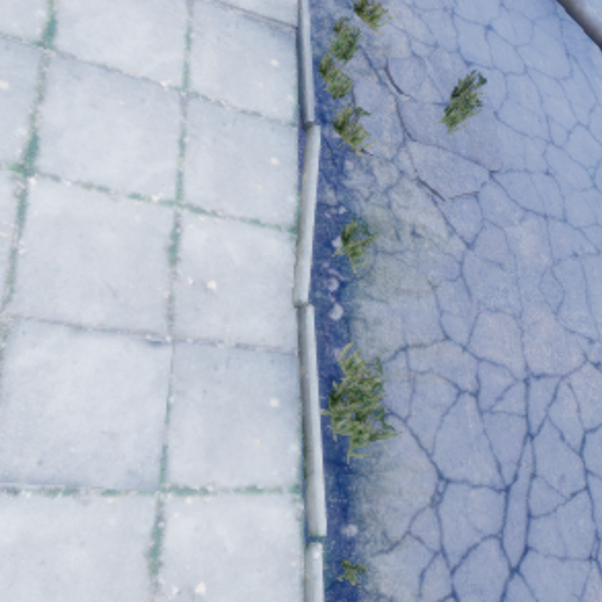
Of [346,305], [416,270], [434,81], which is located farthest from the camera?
[434,81]

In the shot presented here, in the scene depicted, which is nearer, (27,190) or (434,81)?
(27,190)

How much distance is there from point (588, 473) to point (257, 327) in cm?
356

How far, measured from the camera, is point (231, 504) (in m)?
4.40

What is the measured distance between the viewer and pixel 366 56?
6381mm

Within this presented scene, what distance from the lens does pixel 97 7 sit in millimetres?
5102

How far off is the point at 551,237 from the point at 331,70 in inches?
118

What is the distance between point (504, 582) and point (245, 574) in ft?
7.39

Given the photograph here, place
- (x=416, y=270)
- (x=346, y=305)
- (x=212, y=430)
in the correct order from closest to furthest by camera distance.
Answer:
(x=212, y=430) → (x=346, y=305) → (x=416, y=270)

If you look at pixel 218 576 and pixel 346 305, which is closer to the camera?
pixel 218 576

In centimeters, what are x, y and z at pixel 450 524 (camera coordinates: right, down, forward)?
(121, 177, 515)

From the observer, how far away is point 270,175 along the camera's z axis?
5.38 meters

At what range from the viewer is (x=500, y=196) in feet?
22.0

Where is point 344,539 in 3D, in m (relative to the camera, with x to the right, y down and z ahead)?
(0.33, 1.69, 4.69)

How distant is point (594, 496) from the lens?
236 inches

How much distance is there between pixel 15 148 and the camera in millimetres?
4466

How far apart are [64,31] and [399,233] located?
3081 millimetres

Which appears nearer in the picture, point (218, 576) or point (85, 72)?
point (218, 576)

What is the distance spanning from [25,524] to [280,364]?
6.24 feet

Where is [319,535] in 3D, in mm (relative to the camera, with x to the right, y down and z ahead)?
(145, 1570, 4456)

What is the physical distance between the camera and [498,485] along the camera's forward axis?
549cm

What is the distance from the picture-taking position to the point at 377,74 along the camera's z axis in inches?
251

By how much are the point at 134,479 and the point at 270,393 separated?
1106 millimetres
